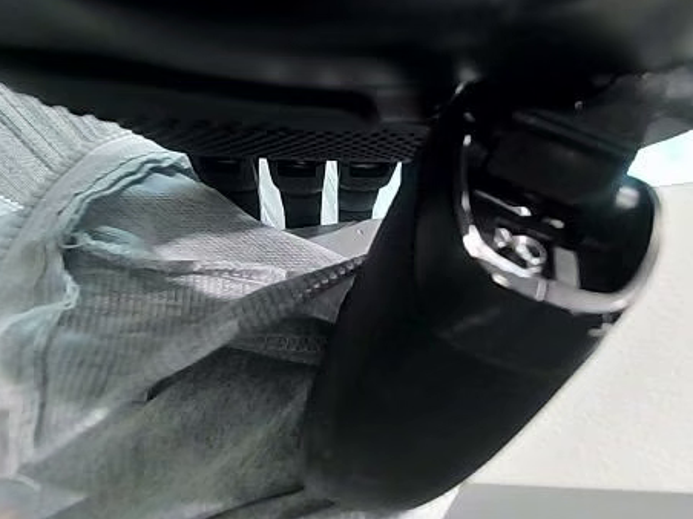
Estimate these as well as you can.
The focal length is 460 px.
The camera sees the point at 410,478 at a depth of 8cm.
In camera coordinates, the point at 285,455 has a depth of 9cm.
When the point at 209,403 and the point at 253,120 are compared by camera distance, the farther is the point at 209,403.
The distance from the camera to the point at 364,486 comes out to 8cm.
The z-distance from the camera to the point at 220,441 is 9cm.
